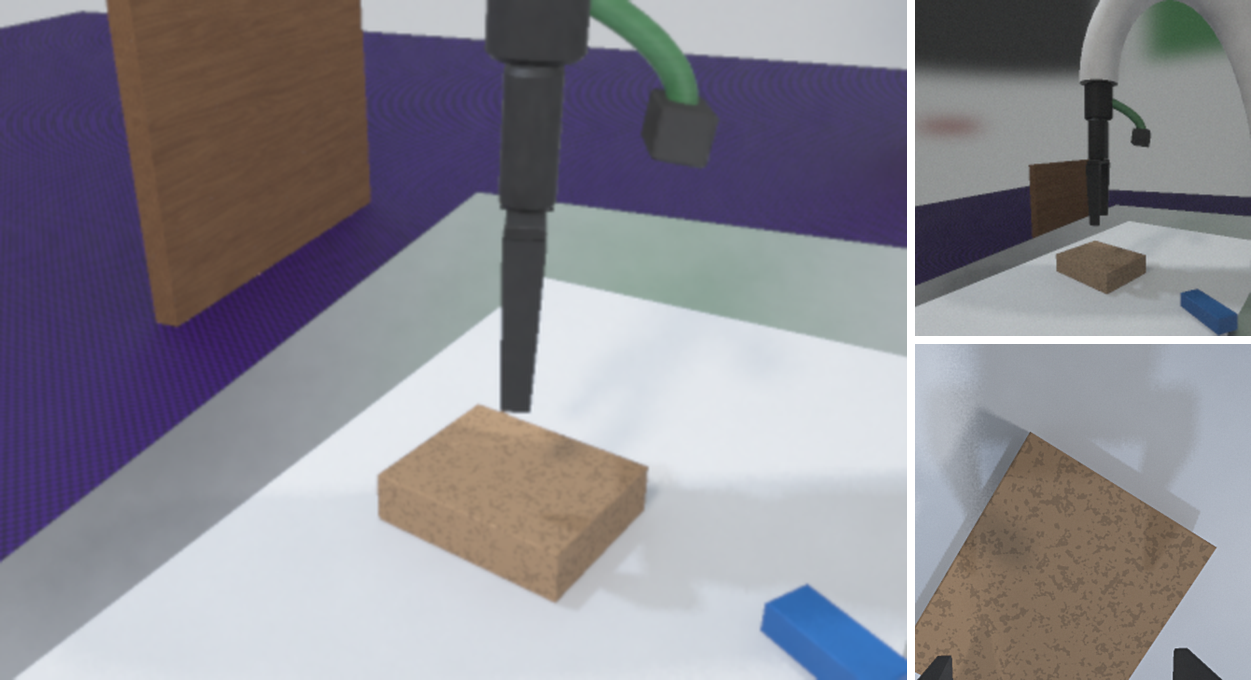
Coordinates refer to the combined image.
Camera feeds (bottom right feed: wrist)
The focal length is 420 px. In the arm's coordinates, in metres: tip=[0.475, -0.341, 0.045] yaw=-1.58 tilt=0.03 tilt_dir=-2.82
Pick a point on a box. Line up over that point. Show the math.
Box: at (1057, 578)
Going straight down, the gripper lands at: (1057, 602)
Error right in the picture ≈ 0.001 m
Error up in the picture ≈ 0.010 m
Picture right, in the arm's axes = (cos(yaw), sin(yaw)) = (cos(-1.58), sin(-1.58)) = (-0.009, -1.000)
Picture up, in the arm's axes = (-sin(yaw), cos(yaw)) = (1.000, -0.009)
Move = error right * picture right + error up * picture up = 0.001 * (-0.009, -1.000) + 0.010 * (1.000, -0.009) = (0.010, -0.001) m
Target = tip + move = (0.475, -0.341) + (0.010, -0.001) = (0.485, -0.342) m
Distance to move = sqrt(0.010^2 + (-0.001)^2) = 0.010 m
Lined up already (within 0.02 m)? 0.010 < 0.02, so yes
